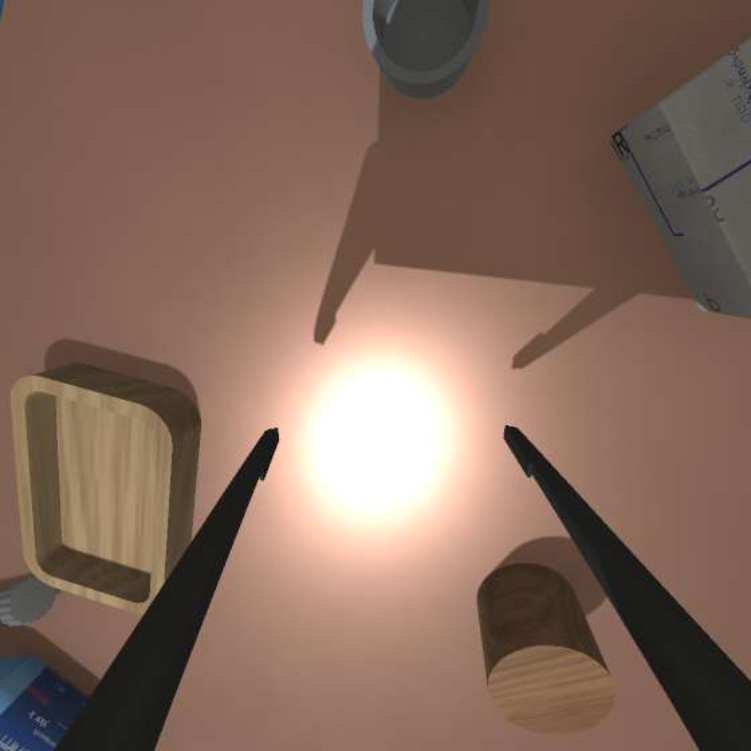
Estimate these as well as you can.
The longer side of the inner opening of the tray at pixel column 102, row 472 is 12.3cm.
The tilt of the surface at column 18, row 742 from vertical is 26°.
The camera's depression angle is 72°.
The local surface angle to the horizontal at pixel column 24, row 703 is 90°.
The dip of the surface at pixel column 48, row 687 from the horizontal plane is 63°.
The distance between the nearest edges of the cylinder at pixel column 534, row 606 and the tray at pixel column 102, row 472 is 17.6cm.
